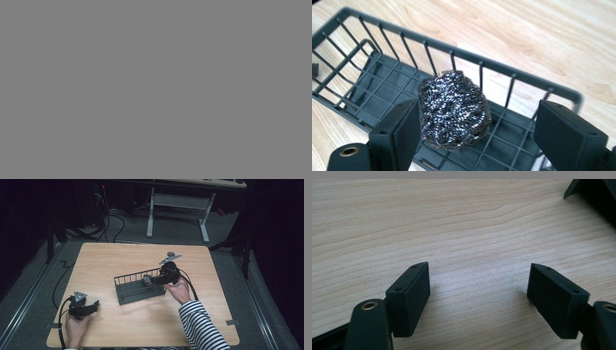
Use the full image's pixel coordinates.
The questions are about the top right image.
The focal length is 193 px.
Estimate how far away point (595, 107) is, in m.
0.226
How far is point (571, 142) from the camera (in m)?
0.073
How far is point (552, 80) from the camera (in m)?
0.247
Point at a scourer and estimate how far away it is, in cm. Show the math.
Location: (454, 108)
Edge pixels: (440, 76), (462, 146)
Apparent size = sqrt((462 - 440)**2 + (146 - 76)**2) = 73 px
Actual size ~ 5.2 cm
Depth = focal length * actual size / apparent size = 193 * 5.2 / 73 = 13.7 cm
